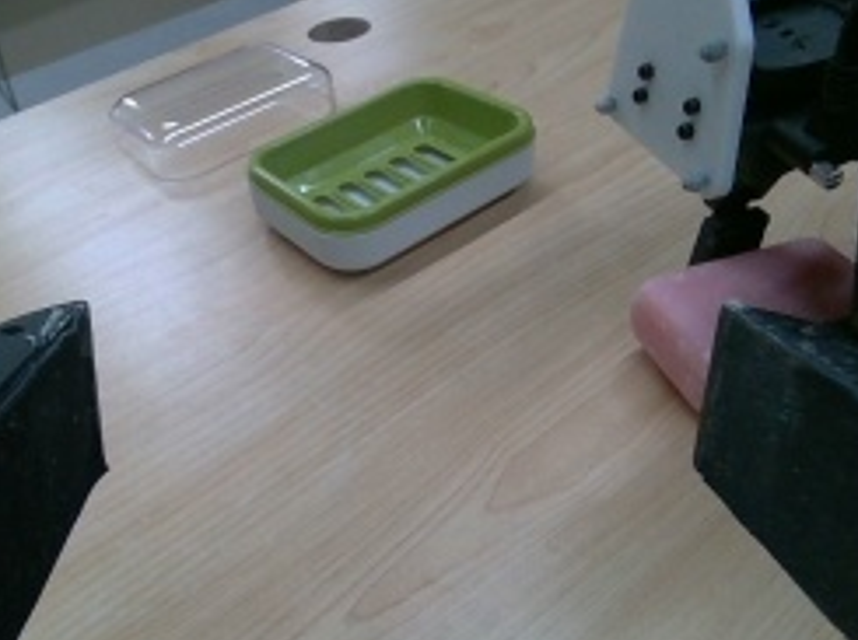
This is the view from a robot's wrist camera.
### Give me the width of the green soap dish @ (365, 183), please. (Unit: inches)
around 5.4 inches

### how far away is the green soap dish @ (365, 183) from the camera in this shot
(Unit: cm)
around 39.5 centimetres

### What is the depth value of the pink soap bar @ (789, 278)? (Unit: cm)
around 27.0 centimetres

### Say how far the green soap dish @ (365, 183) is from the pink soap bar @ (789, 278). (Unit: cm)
around 20.0 centimetres

